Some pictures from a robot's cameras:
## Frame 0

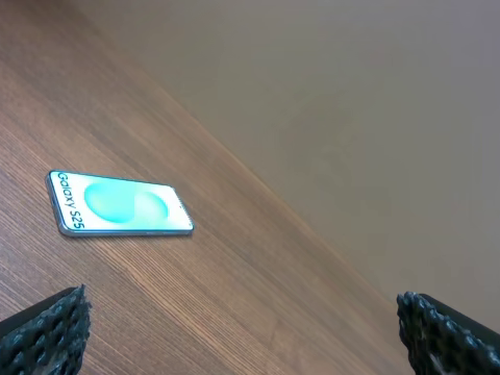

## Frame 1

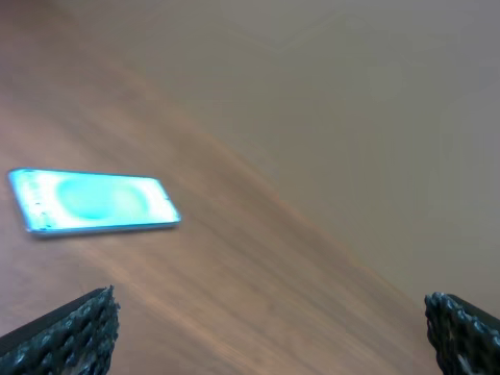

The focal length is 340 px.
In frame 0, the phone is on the left.
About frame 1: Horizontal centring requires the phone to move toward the right.
